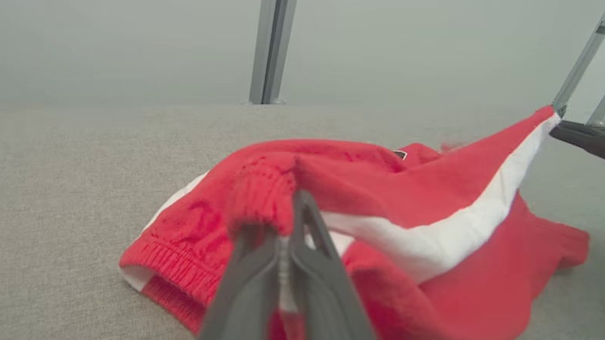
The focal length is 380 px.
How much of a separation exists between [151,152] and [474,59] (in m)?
0.889

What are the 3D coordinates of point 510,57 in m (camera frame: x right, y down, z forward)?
(0.551, -0.299, 0.997)

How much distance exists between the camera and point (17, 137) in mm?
302

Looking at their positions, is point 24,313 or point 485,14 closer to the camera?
point 24,313

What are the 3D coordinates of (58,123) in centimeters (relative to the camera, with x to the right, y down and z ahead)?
(-22.4, -4.2, 33.6)

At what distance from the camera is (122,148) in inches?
12.32

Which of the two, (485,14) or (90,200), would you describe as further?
(485,14)

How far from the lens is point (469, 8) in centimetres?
85.5

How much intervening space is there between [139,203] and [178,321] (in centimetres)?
9.5

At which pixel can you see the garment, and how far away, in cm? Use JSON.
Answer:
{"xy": [451, 250], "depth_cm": 16.3}

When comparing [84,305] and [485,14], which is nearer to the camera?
[84,305]

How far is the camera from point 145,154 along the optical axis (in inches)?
12.27

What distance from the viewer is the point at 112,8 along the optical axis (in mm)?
552

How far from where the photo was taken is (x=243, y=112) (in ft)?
1.413

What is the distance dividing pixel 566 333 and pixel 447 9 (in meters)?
0.767

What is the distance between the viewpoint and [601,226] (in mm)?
363

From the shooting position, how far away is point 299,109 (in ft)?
1.529

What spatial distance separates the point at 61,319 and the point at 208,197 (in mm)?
92
